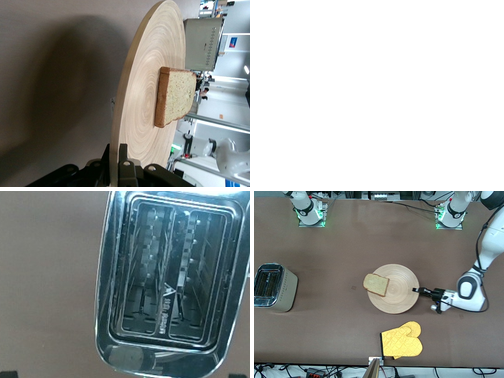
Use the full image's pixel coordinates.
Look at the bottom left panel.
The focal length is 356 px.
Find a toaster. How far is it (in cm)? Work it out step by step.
Pixel: (175, 274)
Edge pixels: (100, 252), (247, 275)
Size in pixels = √((247 − 100)² + (275 − 252)²) = 149 px
Actual size ≈ 15.6 cm
Distance from the camera = focal length × actual size / size in pixels = 356 × 15.6 / 149 = 37.3 cm
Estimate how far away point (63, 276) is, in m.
0.56
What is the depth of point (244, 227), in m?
0.36
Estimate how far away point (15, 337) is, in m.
0.58
